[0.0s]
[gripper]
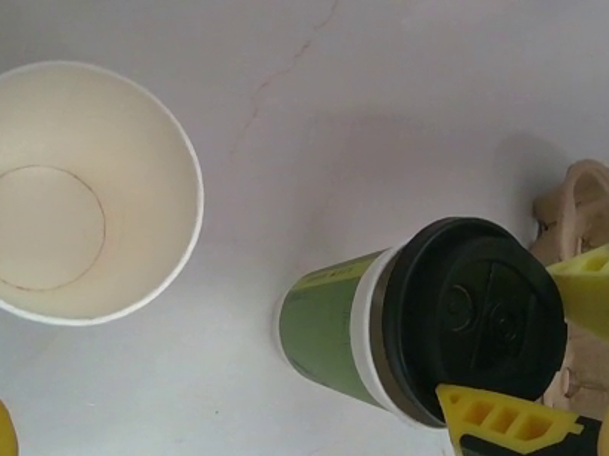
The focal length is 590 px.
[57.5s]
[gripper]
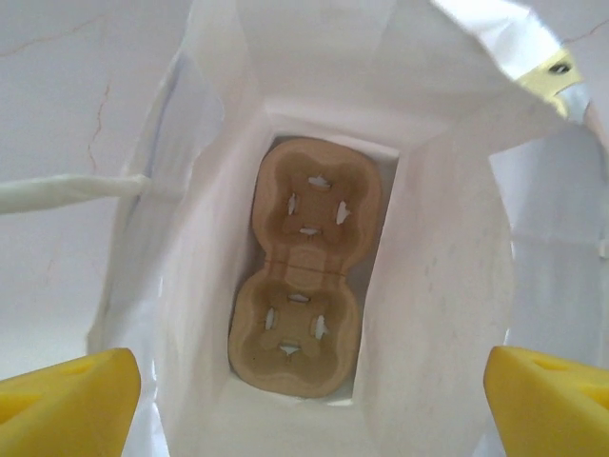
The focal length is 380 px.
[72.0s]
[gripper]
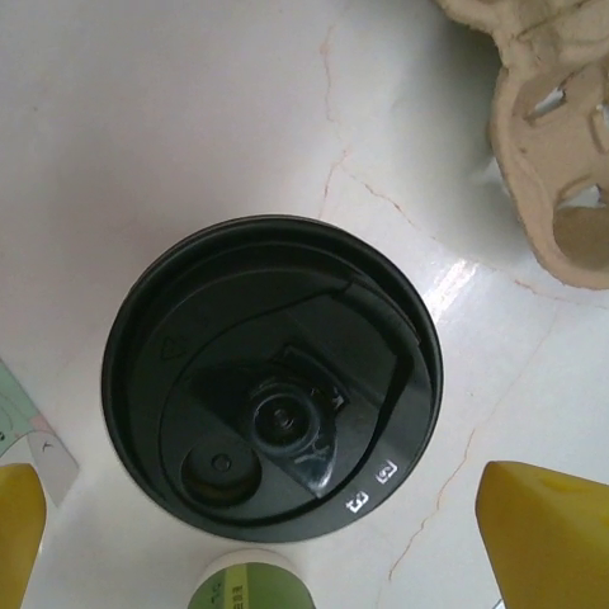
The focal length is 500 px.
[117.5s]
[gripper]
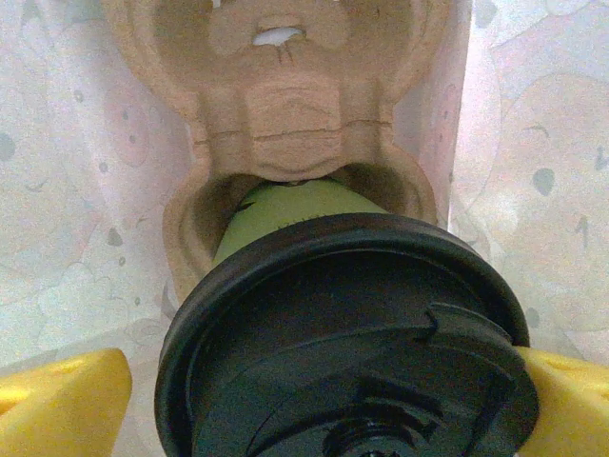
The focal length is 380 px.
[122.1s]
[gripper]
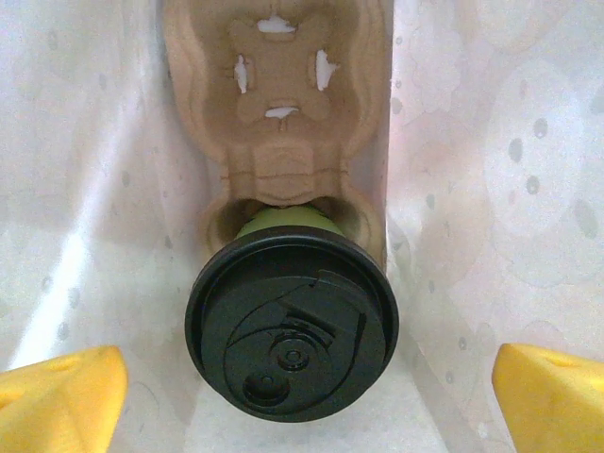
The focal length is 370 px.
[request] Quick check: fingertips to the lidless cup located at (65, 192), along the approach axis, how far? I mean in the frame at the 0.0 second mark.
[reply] 19.4cm.
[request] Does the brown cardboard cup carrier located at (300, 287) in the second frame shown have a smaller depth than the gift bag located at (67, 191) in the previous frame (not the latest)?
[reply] No.
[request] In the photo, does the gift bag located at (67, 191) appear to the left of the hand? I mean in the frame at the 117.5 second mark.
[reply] Yes.
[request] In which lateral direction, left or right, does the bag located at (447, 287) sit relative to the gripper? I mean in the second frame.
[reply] Right.
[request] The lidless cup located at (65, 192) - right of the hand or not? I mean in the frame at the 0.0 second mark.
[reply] No.
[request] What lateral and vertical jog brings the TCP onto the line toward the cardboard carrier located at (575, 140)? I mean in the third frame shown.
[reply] Right: 14.6cm; up: 4.1cm.
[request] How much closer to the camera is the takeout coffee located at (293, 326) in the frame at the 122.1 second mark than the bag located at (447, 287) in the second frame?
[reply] 6.4cm.
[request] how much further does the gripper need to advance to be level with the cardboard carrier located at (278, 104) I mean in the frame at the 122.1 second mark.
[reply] 16.8cm.
